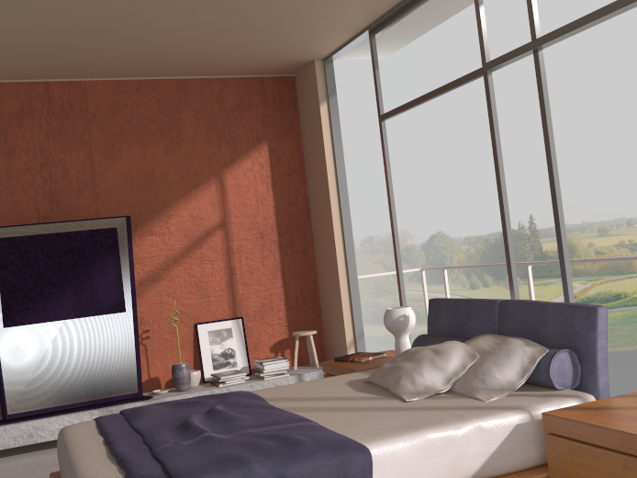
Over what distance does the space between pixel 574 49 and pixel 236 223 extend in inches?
705

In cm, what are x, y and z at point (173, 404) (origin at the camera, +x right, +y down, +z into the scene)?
(-81, 91, 461)

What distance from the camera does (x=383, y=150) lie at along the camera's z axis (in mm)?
6770

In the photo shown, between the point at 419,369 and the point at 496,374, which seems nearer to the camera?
the point at 496,374

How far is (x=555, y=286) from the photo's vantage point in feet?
76.3

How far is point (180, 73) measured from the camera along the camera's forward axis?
768 cm

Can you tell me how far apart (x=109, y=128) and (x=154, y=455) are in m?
4.73

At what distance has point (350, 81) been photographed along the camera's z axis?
2516 centimetres

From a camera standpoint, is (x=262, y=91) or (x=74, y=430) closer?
(x=74, y=430)

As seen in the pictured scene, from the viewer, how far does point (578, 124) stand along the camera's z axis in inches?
904

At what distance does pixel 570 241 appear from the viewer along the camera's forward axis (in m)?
23.1

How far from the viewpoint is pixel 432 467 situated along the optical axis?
10.9 ft

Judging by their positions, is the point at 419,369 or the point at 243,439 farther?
the point at 419,369

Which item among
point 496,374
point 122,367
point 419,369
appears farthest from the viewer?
point 122,367

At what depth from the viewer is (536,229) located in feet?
76.8

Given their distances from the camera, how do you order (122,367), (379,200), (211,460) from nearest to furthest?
(211,460) → (122,367) → (379,200)

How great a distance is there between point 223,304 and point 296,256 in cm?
86

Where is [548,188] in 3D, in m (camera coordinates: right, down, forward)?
(6.66, -1.45, 23.26)

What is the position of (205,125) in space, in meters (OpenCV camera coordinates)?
(-1.09, -1.09, 7.85)

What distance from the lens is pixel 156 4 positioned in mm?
5598

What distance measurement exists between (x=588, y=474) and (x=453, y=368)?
1.05 metres

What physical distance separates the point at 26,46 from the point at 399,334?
3581 mm

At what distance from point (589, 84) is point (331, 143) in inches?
683
